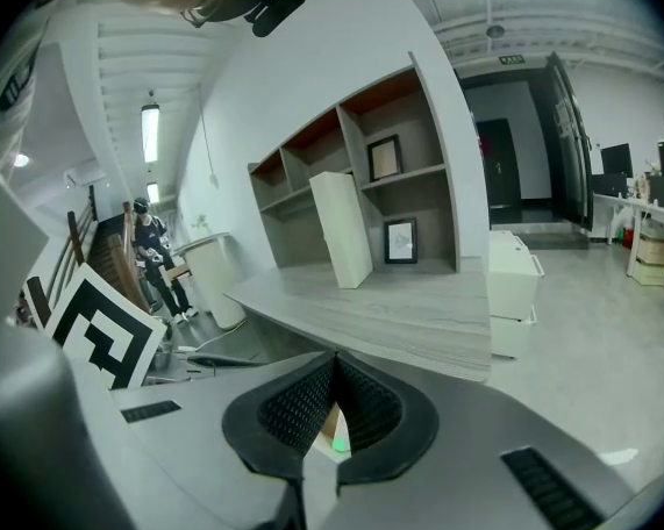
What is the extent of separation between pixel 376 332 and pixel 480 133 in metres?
3.640

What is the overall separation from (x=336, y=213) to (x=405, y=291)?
25.9 centimetres

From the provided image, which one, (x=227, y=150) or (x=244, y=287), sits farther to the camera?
(x=227, y=150)

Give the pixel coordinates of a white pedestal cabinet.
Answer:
[513,291]

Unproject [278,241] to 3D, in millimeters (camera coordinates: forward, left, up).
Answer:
(963, 301, 133)

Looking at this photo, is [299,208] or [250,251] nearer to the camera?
[299,208]

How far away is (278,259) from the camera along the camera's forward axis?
3.187 feet

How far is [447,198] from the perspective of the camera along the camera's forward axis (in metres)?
0.451

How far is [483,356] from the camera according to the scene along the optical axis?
172mm

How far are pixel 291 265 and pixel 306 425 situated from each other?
0.930 m

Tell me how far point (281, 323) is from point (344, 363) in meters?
0.367

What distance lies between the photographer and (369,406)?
0.068 metres

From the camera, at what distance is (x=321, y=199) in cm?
44.3

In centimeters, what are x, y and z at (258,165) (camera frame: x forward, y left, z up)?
(75.0, 35.6, 47.6)

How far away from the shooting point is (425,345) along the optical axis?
9.12 inches

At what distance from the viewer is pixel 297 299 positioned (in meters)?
0.519

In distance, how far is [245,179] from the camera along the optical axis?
107.2 cm

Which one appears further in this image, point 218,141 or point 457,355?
point 218,141
